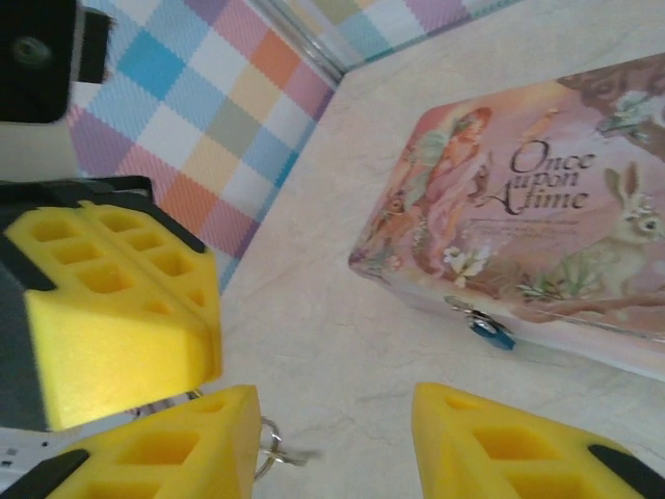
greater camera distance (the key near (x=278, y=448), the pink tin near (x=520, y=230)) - the key
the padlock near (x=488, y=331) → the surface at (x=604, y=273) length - 94 mm
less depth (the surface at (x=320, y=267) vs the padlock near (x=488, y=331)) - the padlock near (x=488, y=331)
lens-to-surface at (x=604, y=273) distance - 208 mm
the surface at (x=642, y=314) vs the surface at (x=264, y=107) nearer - the surface at (x=642, y=314)
